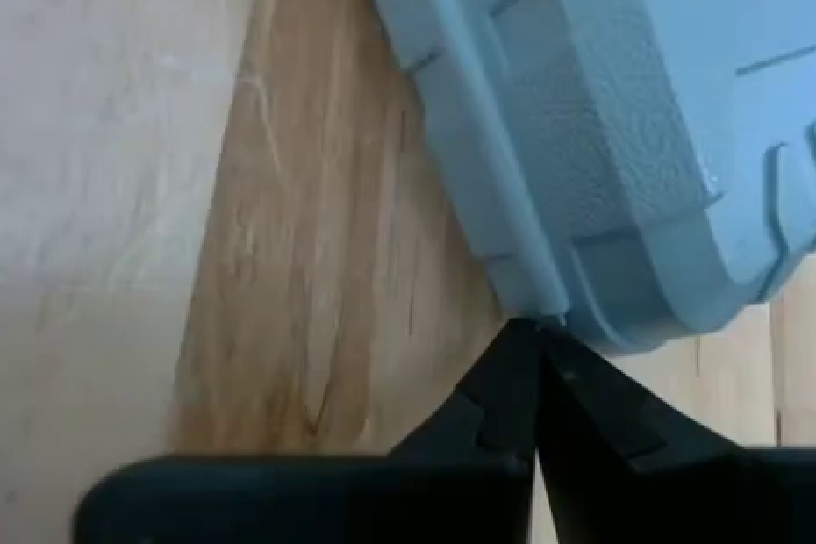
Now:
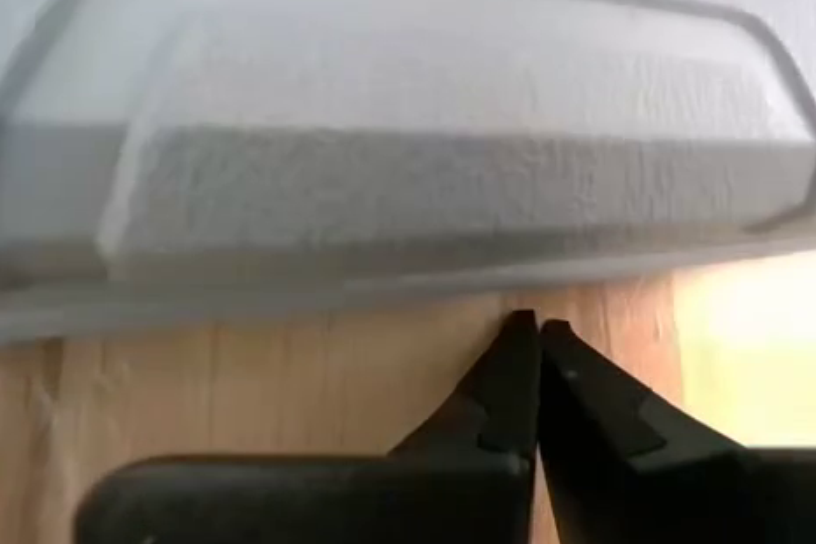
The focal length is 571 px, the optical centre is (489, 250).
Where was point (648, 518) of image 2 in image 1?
on the gripper
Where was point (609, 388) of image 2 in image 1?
on the gripper
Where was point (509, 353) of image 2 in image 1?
on the gripper
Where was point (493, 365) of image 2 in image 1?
on the gripper
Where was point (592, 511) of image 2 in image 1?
on the gripper
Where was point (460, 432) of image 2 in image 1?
on the gripper
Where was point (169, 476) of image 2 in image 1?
on the gripper
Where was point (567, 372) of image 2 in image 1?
on the gripper
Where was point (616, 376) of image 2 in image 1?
on the gripper
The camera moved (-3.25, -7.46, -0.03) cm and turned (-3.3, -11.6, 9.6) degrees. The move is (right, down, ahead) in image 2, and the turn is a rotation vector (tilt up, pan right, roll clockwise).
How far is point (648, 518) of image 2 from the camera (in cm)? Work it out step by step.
Same point in image 1: it moves with the camera, so can't triangulate
Depth by eye ≈ 5.2 cm
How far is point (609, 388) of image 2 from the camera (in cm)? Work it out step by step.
Same point in image 1: it moves with the camera, so can't triangulate
Depth by eye ≈ 7.5 cm
